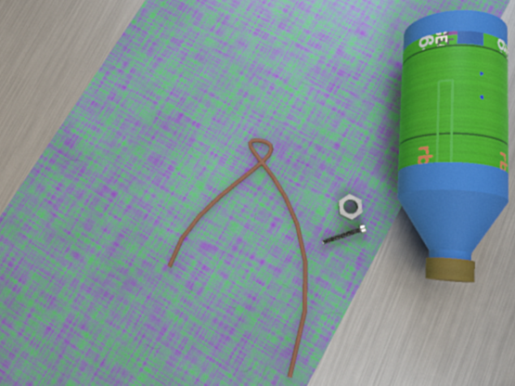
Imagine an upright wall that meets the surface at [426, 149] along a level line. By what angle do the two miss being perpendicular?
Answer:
42 degrees
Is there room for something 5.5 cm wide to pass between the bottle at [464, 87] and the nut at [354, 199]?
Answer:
no
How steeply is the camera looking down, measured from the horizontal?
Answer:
79 degrees
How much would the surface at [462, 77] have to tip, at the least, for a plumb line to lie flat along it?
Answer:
83 degrees
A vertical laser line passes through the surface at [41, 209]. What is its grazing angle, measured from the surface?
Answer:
90 degrees
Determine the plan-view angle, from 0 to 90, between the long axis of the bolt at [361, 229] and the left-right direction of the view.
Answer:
18 degrees
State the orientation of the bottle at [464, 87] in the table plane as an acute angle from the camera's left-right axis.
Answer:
84 degrees
